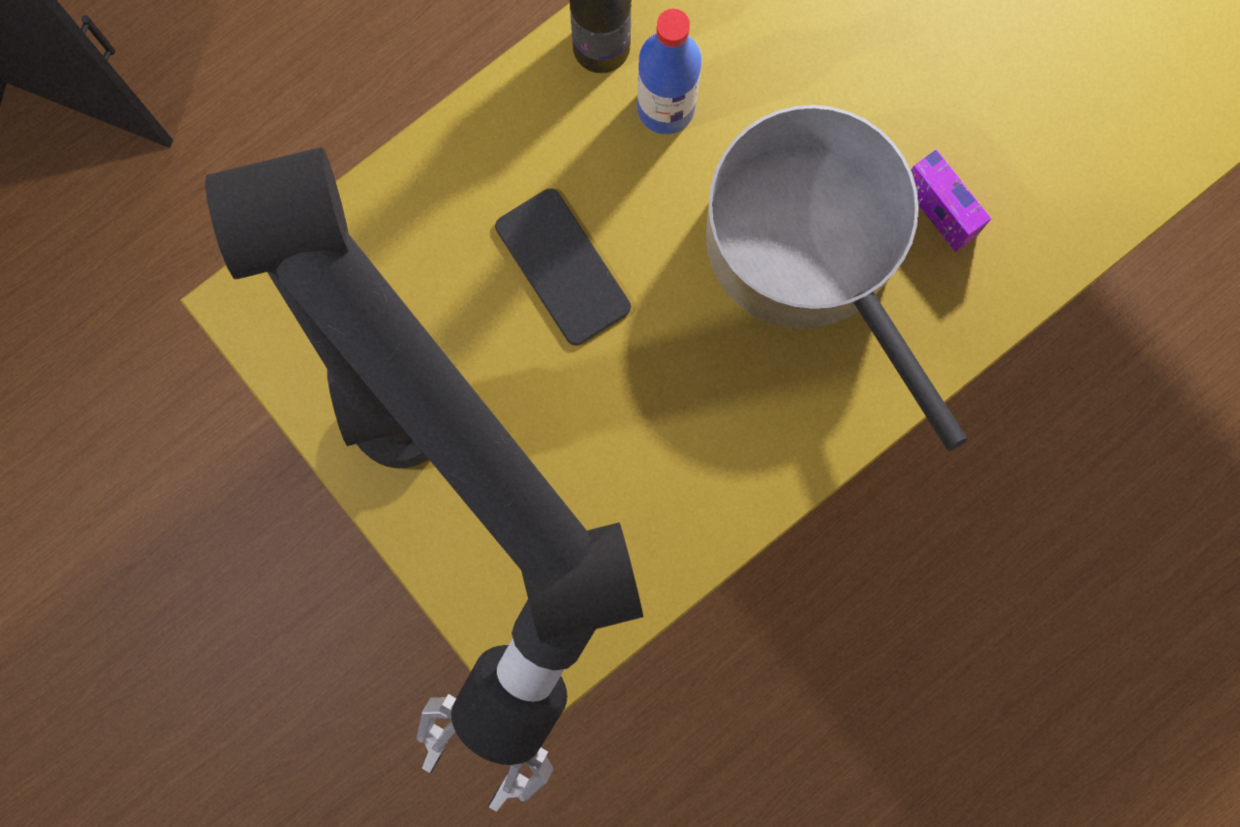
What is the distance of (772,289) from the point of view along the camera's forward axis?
5.820ft

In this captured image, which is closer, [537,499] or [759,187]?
[537,499]

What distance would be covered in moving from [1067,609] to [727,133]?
1.162m

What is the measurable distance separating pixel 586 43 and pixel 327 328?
2.053 ft

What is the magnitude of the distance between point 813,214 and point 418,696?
1.152 metres

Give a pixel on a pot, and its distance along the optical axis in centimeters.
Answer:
(820, 230), 178.3 centimeters

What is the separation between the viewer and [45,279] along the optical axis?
2.706m

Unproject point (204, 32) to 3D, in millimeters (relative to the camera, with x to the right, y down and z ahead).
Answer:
(-655, -601, 2765)

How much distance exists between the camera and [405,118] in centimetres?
274.5

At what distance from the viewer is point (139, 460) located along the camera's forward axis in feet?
8.743

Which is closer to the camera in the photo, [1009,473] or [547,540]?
[547,540]

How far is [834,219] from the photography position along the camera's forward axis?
1785 millimetres

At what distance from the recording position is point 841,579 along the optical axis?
8.664 ft

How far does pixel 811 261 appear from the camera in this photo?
177.8 cm

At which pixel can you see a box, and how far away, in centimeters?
[947, 201], 172.0 centimeters

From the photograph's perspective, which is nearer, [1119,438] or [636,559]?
[636,559]

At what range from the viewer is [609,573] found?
50.96 inches

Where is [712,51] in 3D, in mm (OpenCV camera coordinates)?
(96, -375, 1815)

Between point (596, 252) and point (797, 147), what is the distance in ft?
0.768
